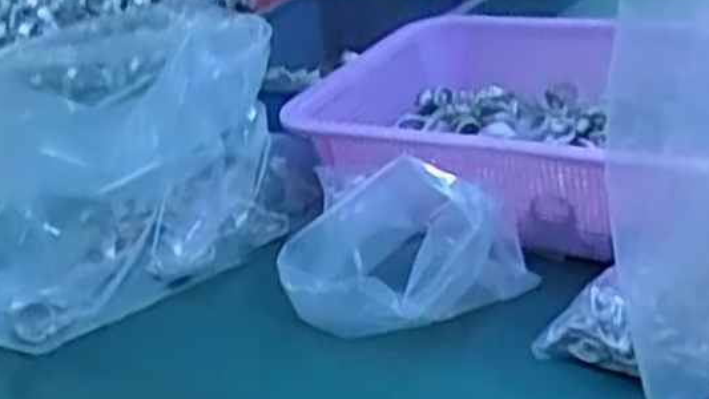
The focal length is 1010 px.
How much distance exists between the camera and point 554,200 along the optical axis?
543 millimetres

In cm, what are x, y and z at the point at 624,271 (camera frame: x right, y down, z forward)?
(12.7, 3.4, 47.2)

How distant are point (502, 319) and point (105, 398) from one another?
0.687 feet

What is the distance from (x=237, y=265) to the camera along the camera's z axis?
607 millimetres

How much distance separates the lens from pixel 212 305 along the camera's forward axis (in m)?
0.579

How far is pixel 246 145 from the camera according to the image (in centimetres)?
64.8

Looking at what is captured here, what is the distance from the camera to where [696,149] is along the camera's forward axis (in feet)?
2.845

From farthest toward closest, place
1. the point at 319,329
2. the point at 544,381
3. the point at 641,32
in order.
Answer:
the point at 641,32
the point at 319,329
the point at 544,381

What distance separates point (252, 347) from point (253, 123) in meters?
0.167

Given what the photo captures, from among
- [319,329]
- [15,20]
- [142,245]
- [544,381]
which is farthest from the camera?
[15,20]

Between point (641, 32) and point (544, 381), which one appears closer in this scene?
point (544, 381)

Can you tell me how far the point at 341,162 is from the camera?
1.964 feet

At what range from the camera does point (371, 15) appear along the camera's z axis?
91.6cm

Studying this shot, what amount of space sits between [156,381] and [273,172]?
19.9 cm

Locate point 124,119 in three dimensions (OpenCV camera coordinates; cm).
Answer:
(-13.8, -4.8, 60.3)

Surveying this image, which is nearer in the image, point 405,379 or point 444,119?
point 405,379

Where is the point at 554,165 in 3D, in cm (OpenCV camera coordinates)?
(10.3, -1.7, 51.7)

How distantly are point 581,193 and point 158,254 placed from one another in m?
0.248

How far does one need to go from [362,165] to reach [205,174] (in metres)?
0.117

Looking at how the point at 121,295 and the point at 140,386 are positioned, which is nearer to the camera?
the point at 140,386

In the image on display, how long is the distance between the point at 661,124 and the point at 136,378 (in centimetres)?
48.7

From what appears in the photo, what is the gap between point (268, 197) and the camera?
2.160ft

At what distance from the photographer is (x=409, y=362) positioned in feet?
1.654
